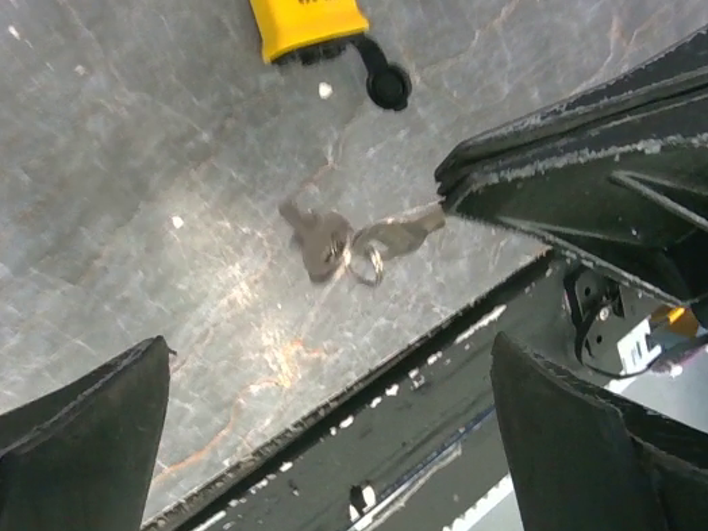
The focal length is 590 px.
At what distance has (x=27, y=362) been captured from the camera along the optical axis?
24.1 centimetres

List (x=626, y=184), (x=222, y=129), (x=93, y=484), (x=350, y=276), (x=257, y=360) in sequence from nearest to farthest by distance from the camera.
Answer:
(x=93, y=484) → (x=626, y=184) → (x=222, y=129) → (x=257, y=360) → (x=350, y=276)

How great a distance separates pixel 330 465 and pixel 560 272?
200 mm

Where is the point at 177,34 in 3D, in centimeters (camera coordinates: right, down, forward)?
(-7.7, -10.0, 25.4)

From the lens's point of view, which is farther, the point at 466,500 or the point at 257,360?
the point at 466,500

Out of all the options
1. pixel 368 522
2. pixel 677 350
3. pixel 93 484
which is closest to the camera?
pixel 93 484

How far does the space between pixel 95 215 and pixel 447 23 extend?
0.211 meters

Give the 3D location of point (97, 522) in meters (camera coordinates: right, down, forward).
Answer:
(-0.046, 0.046, 0.102)

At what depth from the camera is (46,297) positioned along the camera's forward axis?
24.1 centimetres

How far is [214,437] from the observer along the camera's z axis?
11.38 inches

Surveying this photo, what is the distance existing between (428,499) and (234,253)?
203 mm

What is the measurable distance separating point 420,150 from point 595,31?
15.7 centimetres

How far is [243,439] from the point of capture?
0.976 feet

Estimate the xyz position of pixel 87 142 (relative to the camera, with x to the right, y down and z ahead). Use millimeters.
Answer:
(-111, -51, 241)

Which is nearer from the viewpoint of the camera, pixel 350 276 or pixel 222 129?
pixel 222 129

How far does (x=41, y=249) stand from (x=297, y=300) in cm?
12.2

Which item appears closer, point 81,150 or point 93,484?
point 93,484

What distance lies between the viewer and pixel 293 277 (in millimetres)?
299

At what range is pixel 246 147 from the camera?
0.907ft

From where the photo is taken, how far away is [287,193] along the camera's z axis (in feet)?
0.954

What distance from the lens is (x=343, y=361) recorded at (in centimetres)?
32.2

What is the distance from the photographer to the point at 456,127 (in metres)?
0.337

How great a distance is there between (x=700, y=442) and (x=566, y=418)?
2.2 cm
